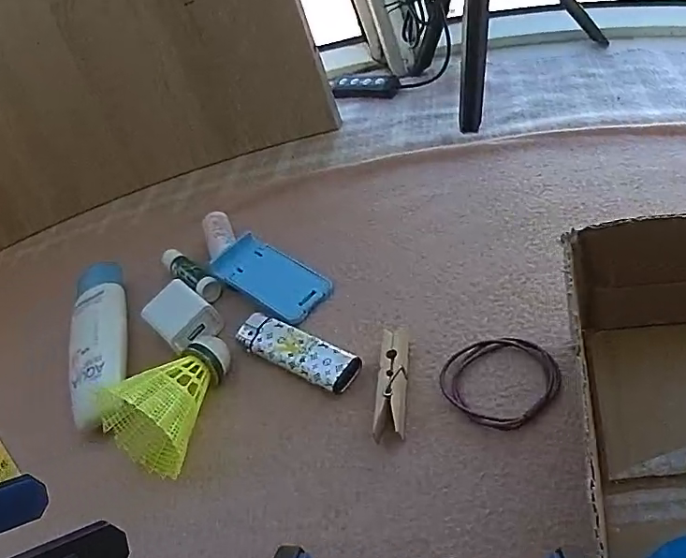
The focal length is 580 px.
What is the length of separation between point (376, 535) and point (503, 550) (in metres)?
0.06

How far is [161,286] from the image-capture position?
0.41 meters

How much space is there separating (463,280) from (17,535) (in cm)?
31.5

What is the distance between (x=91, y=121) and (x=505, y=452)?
47.8 centimetres

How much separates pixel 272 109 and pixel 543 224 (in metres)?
0.27

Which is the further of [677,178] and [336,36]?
[336,36]

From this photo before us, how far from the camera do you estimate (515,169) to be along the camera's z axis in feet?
1.20

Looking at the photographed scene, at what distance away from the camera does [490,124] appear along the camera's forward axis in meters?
0.42

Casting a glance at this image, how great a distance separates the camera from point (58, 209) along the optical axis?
575mm

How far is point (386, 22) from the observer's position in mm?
487

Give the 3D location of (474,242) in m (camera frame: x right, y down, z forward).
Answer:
(0.075, -0.022, 0.327)

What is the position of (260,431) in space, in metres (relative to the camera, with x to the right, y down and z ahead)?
(-0.043, 0.076, 0.286)

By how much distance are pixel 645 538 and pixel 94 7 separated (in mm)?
544

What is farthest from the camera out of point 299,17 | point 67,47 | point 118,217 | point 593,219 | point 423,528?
point 118,217

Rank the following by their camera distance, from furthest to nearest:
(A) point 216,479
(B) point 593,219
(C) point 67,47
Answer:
(C) point 67,47, (B) point 593,219, (A) point 216,479

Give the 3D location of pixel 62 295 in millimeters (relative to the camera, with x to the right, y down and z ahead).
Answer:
(-248, 3, 471)

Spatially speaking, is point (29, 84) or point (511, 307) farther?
point (29, 84)

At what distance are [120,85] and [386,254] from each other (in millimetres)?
316

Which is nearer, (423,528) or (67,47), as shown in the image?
(423,528)

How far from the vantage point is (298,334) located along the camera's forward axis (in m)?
0.31

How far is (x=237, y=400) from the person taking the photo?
0.31m

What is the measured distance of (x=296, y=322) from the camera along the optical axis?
0.33 metres

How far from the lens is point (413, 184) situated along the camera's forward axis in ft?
1.27
